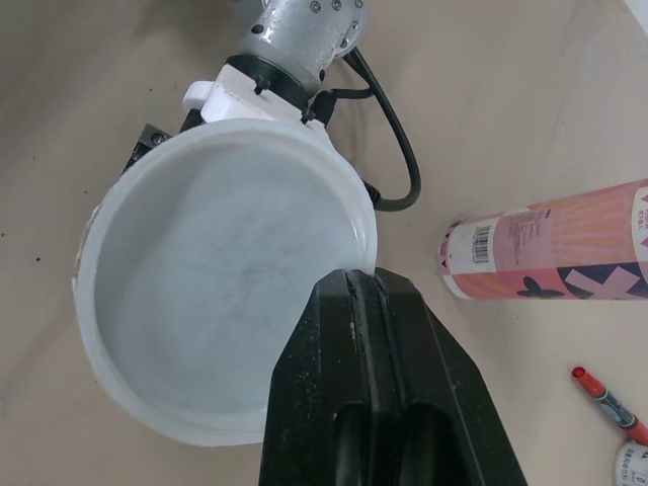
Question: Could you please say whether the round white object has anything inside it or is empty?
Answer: The round white object is empty.

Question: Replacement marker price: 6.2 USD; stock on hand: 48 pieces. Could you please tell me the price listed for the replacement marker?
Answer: The listed price for the replacement marker is 6.2 USD.

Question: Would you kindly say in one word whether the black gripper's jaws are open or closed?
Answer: Closed

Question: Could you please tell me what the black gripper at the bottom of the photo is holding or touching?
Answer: It is at the rim of a round white dish.

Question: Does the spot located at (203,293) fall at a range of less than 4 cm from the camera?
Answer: no

